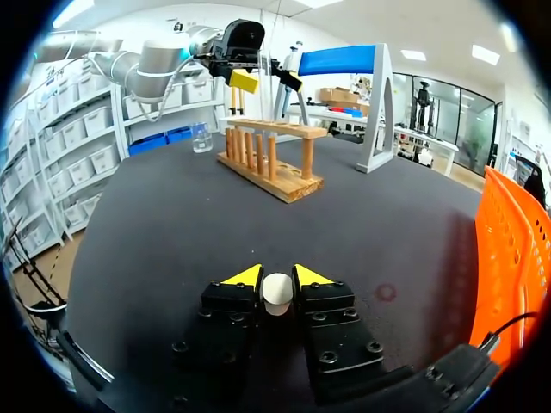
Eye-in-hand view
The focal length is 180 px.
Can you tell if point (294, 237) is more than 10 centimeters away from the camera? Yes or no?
Yes
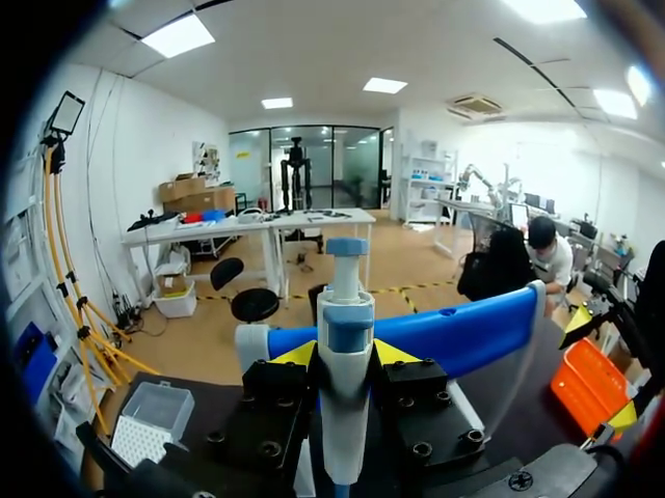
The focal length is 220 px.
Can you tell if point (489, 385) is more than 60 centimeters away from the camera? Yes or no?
No
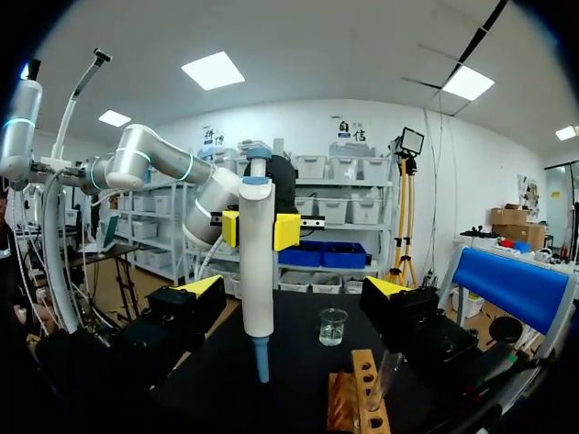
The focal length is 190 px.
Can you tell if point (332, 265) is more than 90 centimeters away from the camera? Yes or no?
Yes
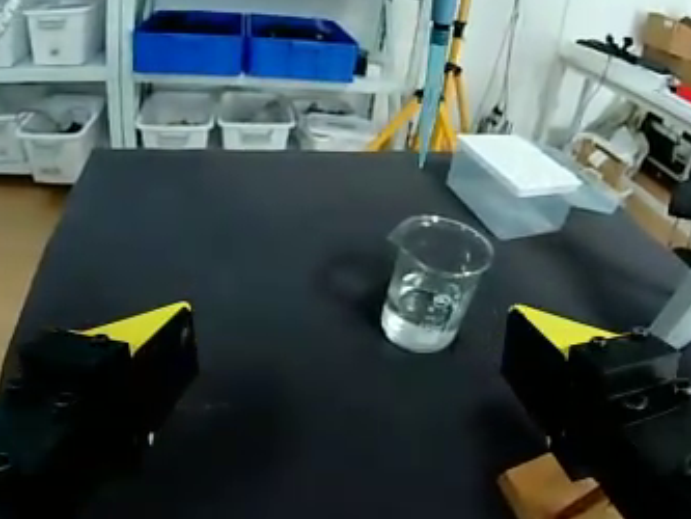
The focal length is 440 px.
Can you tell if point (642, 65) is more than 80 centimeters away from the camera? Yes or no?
Yes
